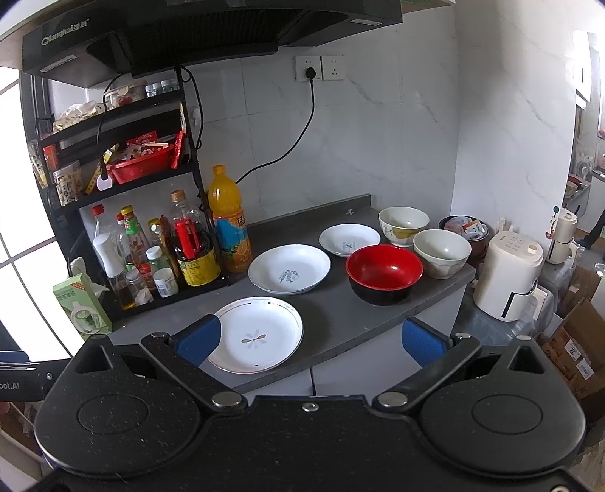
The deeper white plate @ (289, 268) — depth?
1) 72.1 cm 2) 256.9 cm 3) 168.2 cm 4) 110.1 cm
1
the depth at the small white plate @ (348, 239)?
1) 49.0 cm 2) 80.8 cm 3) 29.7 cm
2
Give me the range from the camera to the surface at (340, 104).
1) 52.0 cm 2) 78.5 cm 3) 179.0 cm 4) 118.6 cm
2
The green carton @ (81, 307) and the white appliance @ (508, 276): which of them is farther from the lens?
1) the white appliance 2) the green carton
1
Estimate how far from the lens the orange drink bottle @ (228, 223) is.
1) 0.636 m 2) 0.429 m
1
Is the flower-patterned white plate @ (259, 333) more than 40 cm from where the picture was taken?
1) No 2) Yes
2
